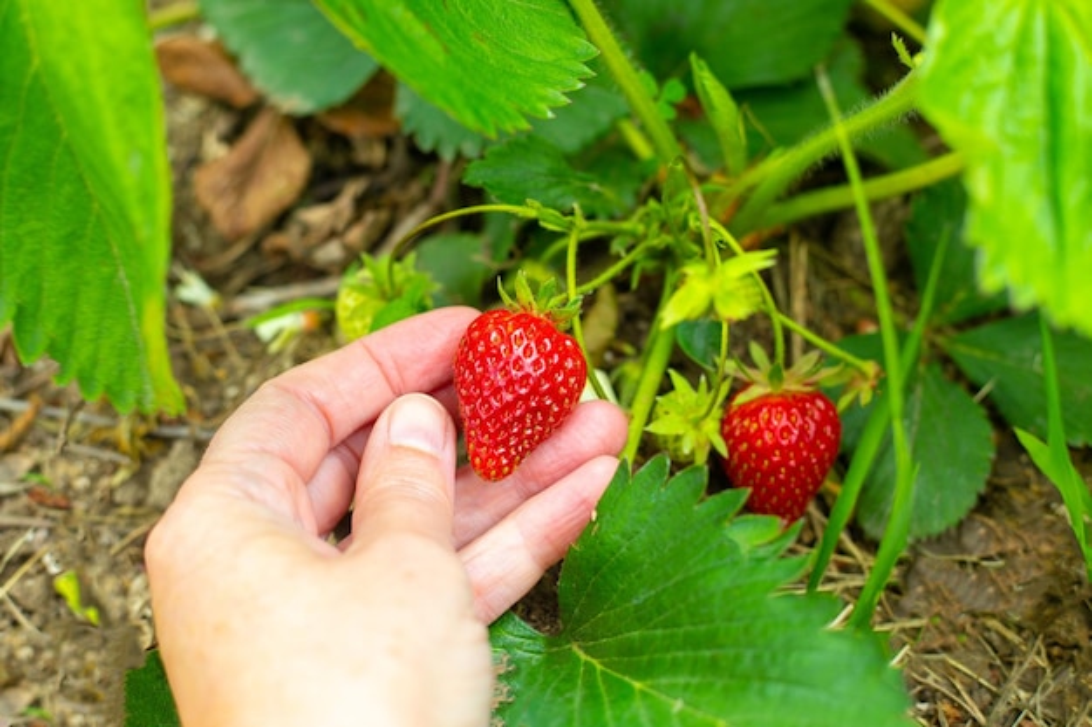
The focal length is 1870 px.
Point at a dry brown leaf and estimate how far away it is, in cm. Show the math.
Position in the image: (253, 176)
Endpoints: (215, 225), (293, 128)
Apparent size = √((293 − 215)² + (225 − 128)²) = 124 px
Real size ≈ 3.6 cm
Distance = focal length × real size / apparent size = 1870 × 3.6 / 124 = 54.3 cm
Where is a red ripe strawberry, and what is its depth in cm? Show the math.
Position in the image: (515, 384)
Endpoints: (489, 480), (543, 292)
Apparent size = √((543 − 489)² + (480 − 292)²) = 196 px
Real size ≈ 4.0 cm
Distance = focal length × real size / apparent size = 1870 × 4.0 / 196 = 38.2 cm
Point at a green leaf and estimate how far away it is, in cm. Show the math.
Position in the image: (932, 448)
Endpoints: (876, 335), (935, 534)
Apparent size = √((935 − 876)² + (534 − 335)²) = 208 px
Real size ≈ 4.9 cm
Distance = focal length × real size / apparent size = 1870 × 4.9 / 208 = 44.1 cm
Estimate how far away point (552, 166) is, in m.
0.436
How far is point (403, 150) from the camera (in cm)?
53.7
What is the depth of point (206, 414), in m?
0.483
